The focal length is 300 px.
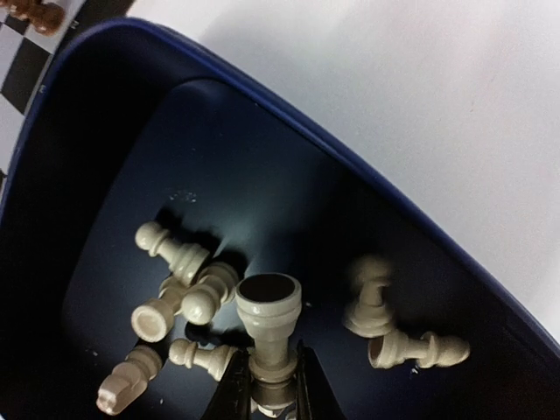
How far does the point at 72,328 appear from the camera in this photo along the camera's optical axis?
130 mm

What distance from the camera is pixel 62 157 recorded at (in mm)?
74

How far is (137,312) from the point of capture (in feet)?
0.286

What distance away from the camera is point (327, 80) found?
10.1 cm

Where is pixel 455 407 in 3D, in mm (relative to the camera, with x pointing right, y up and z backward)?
(85, -92, -102)

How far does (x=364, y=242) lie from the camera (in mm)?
105

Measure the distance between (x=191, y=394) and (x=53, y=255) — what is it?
9.1 cm

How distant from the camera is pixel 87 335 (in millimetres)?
129

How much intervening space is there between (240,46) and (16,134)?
11.3 cm

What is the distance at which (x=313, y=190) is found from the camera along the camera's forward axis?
105mm

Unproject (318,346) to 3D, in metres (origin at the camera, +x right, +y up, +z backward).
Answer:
(0.018, -0.055, -0.113)

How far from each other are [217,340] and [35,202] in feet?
0.292

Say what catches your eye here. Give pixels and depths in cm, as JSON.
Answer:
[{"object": "tray floor", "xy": [262, 185], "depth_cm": 10.7}]

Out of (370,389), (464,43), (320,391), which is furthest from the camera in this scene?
(370,389)

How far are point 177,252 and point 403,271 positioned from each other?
0.083 meters

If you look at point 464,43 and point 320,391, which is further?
point 464,43

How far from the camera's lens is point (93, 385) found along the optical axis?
13.2cm

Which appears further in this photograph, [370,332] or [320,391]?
[370,332]
